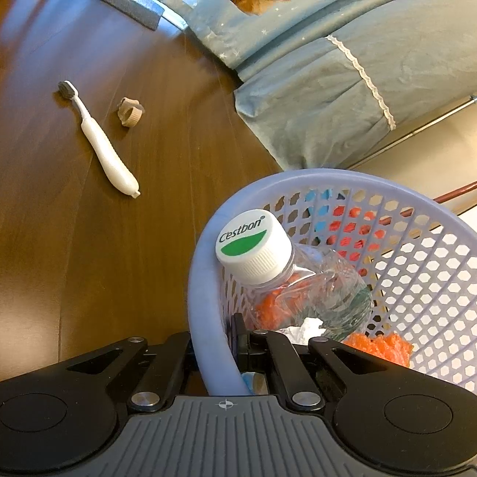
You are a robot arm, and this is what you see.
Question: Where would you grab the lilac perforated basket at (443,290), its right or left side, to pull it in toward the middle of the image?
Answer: Left.

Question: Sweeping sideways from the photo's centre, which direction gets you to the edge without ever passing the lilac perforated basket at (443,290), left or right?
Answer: Left.

